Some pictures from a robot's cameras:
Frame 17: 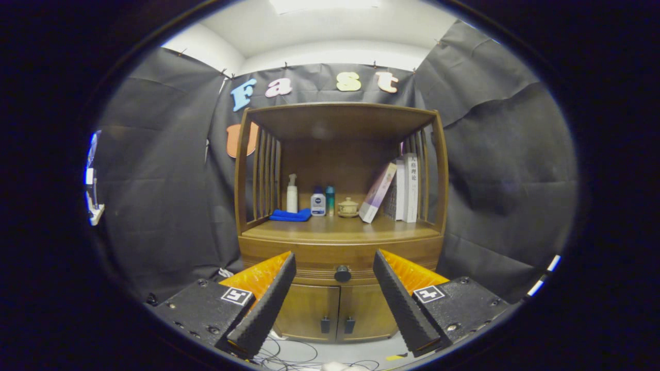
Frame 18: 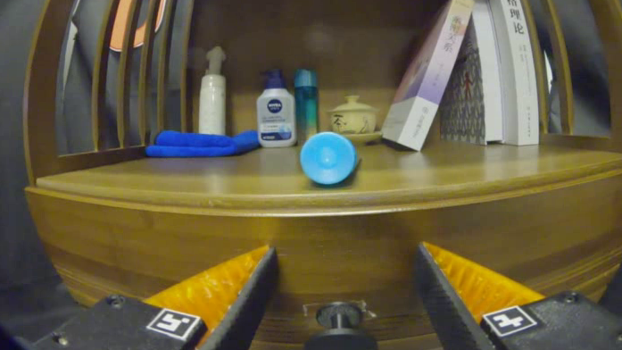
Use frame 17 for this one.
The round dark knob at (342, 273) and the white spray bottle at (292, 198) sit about 0.428 m from each other.
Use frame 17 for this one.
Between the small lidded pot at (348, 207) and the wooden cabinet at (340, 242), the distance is 0.278 m.
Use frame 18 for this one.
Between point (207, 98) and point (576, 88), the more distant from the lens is point (576, 88).
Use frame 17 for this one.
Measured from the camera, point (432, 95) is 0.915 m away.
